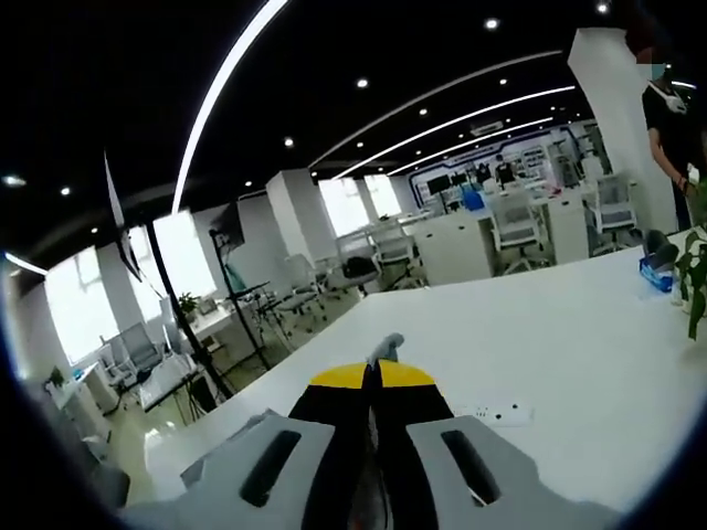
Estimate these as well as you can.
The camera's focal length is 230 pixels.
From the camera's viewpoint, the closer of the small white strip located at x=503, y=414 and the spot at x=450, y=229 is the small white strip located at x=503, y=414.
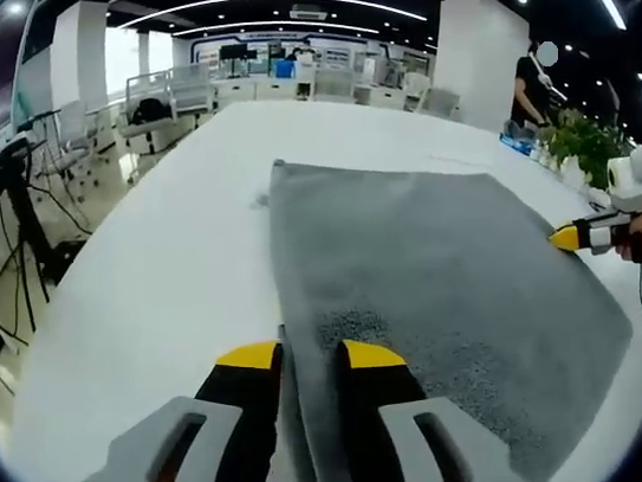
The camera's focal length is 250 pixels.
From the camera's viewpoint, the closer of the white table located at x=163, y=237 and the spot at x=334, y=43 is the white table located at x=163, y=237.
